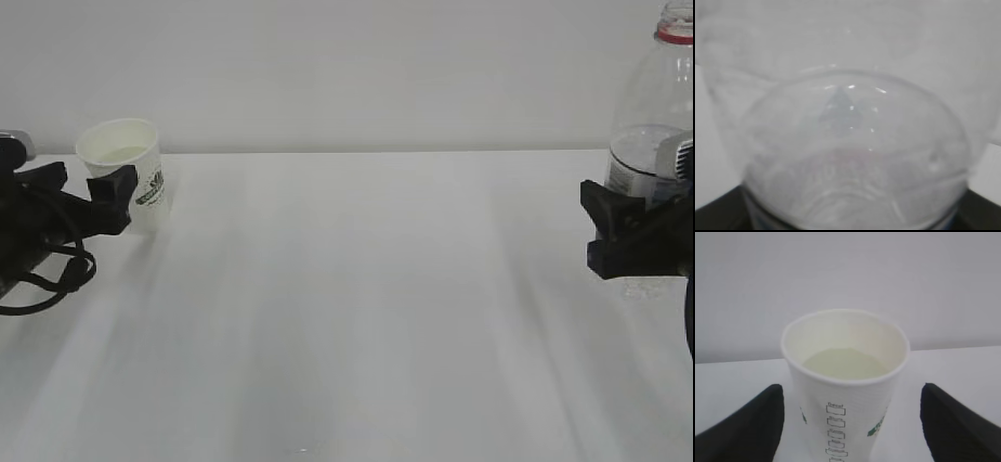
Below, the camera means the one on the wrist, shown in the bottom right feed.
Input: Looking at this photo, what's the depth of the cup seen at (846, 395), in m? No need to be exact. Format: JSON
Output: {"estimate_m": 0.13}
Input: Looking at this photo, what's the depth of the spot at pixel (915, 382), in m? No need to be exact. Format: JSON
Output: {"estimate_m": 0.30}
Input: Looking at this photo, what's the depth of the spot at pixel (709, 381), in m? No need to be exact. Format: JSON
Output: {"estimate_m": 0.29}
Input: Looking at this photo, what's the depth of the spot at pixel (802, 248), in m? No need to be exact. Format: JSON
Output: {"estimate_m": 0.27}
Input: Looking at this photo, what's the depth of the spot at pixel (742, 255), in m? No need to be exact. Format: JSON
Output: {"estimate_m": 0.26}
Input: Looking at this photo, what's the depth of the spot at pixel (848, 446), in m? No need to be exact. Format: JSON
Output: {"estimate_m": 0.17}
